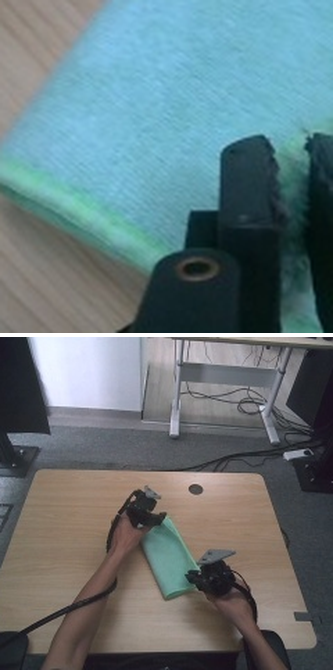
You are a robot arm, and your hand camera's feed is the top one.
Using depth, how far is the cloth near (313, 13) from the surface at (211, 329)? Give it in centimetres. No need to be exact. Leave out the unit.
13

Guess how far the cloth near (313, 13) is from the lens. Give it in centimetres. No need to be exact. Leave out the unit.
17

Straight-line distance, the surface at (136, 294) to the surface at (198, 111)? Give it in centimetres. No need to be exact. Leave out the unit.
5

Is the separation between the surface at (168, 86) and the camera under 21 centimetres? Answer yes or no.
Yes

